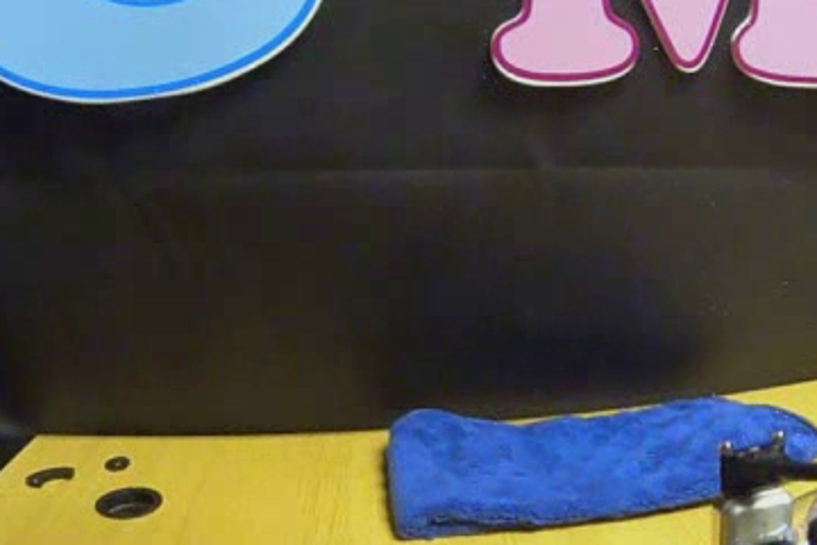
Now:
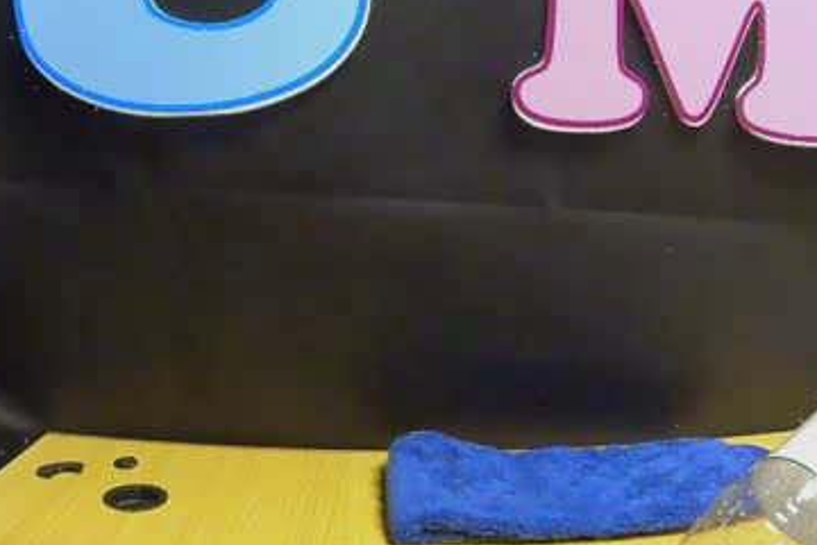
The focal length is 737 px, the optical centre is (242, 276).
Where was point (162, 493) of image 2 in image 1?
[156, 496]
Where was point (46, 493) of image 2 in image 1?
[39, 503]
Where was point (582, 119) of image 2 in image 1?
[569, 71]
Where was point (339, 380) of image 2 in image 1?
[333, 363]
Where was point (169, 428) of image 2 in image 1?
[160, 424]
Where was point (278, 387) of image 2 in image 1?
[269, 375]
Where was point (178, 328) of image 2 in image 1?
[158, 322]
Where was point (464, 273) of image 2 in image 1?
[455, 245]
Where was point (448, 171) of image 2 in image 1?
[429, 138]
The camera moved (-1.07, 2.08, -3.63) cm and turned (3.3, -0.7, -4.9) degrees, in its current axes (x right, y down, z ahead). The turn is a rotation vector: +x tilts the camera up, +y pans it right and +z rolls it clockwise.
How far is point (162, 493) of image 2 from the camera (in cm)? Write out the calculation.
Same point in image 1: (156, 496)
Lens distortion: too large to triangulate
Depth by eye ≈ 59.0 cm
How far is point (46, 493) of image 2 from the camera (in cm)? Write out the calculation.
Same point in image 1: (39, 503)
Lens distortion: too large to triangulate
Depth by eye ≈ 59.0 cm
